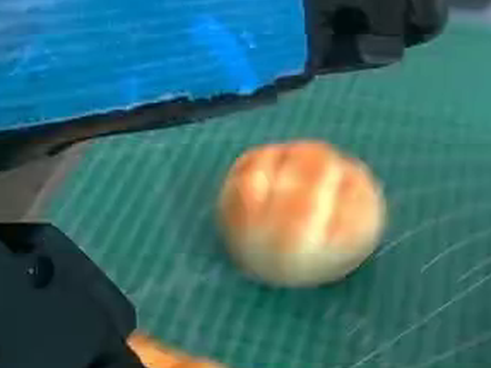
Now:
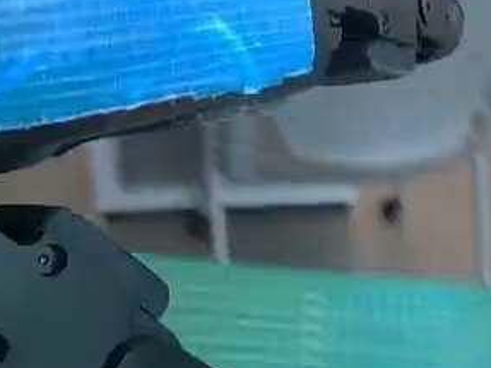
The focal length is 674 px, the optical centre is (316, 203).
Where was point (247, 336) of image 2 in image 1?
[485, 91]
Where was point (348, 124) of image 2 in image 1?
out of view
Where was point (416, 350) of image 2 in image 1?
out of view
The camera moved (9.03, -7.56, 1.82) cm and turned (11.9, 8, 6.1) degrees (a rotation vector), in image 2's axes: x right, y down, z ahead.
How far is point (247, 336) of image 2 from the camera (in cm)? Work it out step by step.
Same point in image 1: (485, 91)
Lens distortion: small
Without the rotation = (485, 91) rotated by (-11.9, -8, -6.1) degrees = (381, 221)
Disparity in x = 381 - 247 = 134 px
Pixels from centre = 381 - 316 = 65 px
Depth = (focal length * move right - pixels from centre * move ahead) / disparity = (674 * 9.03 - 65 * 1.82) / 134 = (6086.22 - 118.3) / 134 = 5967.92 / 134 = 44.5 cm
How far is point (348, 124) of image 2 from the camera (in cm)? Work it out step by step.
Same point in image 1: out of view, so can't triangulate
Depth by eye ≈ 97.5 cm
